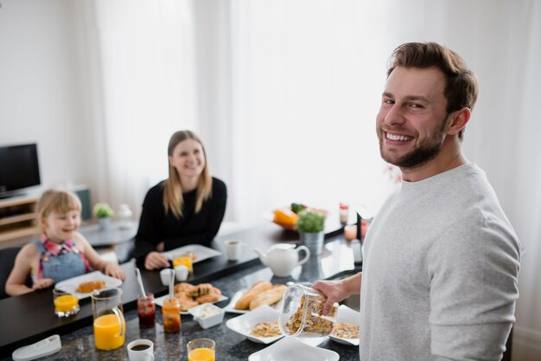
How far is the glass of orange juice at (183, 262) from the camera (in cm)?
207.4
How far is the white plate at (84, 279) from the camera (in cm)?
194.0
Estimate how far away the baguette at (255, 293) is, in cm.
179.4
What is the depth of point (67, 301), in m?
1.672
